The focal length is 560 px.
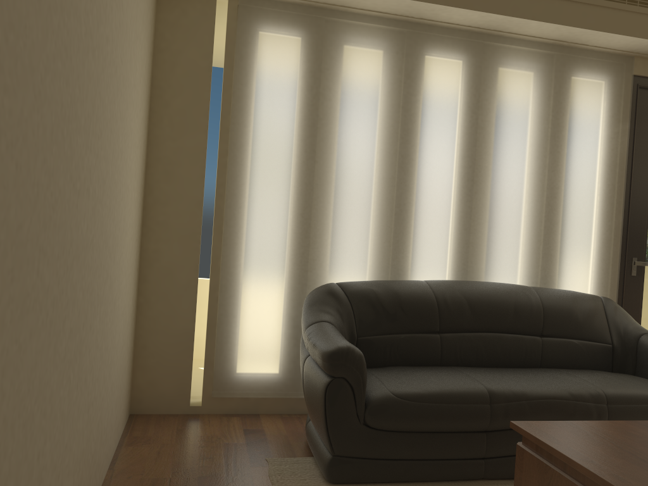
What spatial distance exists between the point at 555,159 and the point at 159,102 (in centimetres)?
268

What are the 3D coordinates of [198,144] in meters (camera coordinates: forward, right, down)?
(3.43, -0.77, -0.60)

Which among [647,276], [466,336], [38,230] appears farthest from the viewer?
[647,276]

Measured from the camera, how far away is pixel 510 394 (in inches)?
108

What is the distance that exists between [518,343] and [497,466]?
0.88 metres

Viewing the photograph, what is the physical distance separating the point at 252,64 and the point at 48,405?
255 centimetres

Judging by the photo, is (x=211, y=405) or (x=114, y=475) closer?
(x=114, y=475)

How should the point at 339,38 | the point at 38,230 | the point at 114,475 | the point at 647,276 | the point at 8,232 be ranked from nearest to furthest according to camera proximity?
the point at 8,232
the point at 38,230
the point at 114,475
the point at 339,38
the point at 647,276

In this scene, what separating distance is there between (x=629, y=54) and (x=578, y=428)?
3.05 meters

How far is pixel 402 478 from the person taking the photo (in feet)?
8.65

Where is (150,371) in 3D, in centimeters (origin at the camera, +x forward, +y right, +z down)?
(339, -105, 78)

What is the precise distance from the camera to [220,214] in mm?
3462

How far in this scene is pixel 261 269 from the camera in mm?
3506

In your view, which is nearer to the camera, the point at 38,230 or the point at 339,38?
the point at 38,230

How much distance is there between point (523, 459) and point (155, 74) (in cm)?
283

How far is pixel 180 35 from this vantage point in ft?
11.1

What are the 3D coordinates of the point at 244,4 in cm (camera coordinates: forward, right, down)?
(345, -49, -146)

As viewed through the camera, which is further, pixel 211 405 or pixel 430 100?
pixel 430 100

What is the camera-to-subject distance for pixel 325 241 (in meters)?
3.59

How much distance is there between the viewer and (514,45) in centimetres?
384

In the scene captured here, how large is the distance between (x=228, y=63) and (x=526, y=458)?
270 cm

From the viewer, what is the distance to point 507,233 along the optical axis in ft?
12.7

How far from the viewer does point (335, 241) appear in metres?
3.60
